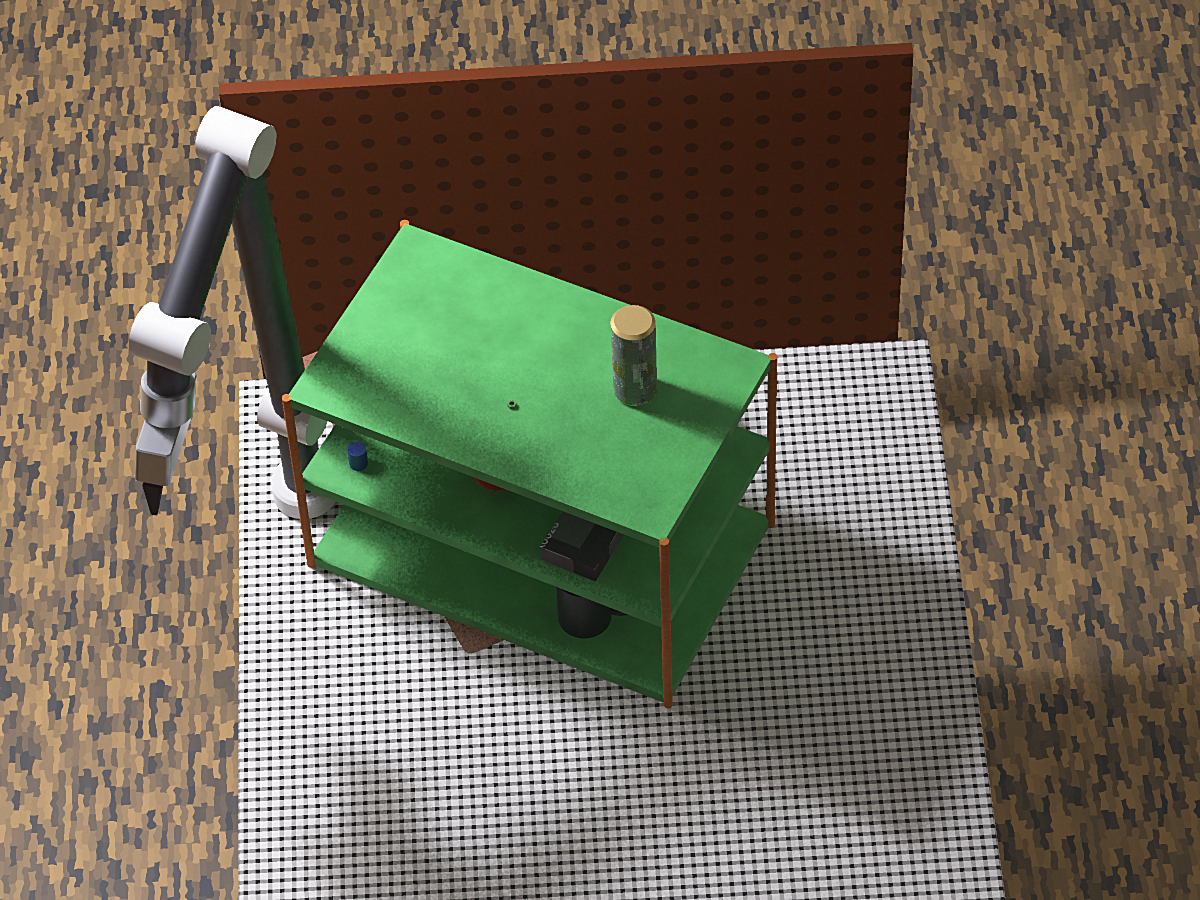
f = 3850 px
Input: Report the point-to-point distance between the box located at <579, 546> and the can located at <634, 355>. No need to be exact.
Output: 1 ft
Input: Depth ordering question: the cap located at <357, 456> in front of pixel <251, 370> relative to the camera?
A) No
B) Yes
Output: B)
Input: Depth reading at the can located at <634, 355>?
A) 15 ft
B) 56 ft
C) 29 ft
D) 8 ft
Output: A)
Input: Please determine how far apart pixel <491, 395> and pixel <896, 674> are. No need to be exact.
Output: 2 ft
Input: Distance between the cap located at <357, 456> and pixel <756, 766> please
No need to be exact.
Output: 2 ft
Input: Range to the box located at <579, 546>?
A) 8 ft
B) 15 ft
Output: B)
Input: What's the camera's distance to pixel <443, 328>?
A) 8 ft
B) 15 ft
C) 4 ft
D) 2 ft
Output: B)
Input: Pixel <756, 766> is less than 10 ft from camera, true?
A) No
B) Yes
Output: A)
